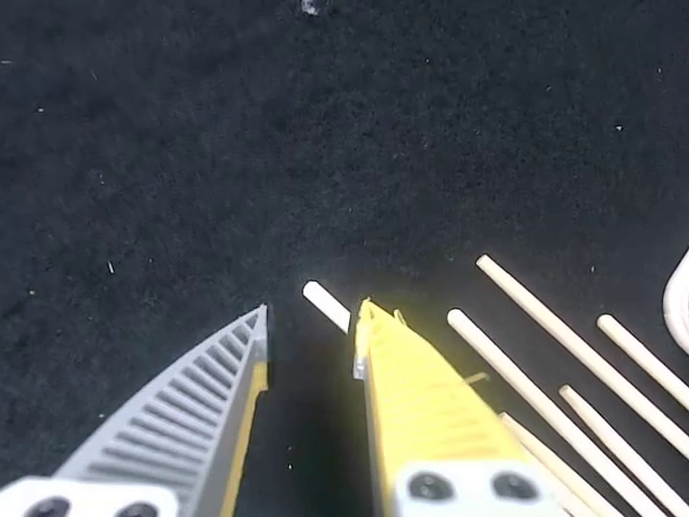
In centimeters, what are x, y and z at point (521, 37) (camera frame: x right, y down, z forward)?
(7.0, -8.7, 20.5)

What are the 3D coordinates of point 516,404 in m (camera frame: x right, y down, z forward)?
(0.056, 0.048, 0.172)

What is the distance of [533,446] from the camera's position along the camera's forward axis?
0.555 ft

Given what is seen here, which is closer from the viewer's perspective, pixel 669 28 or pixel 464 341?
pixel 464 341

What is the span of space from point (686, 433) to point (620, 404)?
1.01 inches

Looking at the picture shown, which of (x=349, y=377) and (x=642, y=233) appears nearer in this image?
(x=349, y=377)

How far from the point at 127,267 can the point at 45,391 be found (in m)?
0.04

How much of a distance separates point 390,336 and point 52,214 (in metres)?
0.11

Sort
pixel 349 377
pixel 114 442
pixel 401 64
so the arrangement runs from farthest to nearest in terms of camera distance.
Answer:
pixel 401 64, pixel 349 377, pixel 114 442

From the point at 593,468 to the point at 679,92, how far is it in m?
0.15

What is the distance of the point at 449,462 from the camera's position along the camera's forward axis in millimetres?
83

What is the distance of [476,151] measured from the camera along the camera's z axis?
0.19 meters

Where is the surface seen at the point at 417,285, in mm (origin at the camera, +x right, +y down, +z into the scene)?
(25, 9, 174)

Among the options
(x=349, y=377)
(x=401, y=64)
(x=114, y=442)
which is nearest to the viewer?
(x=114, y=442)

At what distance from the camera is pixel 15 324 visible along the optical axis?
148 millimetres

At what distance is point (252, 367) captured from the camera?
11.8 centimetres

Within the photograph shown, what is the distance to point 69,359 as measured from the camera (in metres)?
0.15

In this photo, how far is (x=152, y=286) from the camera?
0.16 m

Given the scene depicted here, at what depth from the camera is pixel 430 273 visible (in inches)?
6.94

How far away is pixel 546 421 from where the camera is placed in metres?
0.17

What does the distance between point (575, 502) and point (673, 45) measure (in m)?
0.19

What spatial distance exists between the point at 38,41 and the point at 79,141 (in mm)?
39

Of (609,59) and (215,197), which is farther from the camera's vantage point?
(609,59)
